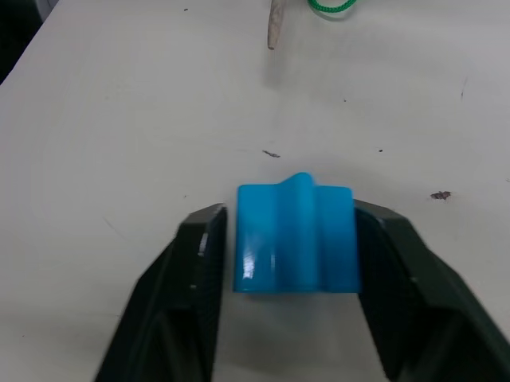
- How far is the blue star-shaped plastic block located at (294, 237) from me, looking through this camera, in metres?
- I'd estimate 0.079 metres.
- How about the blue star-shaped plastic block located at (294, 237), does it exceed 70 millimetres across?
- no
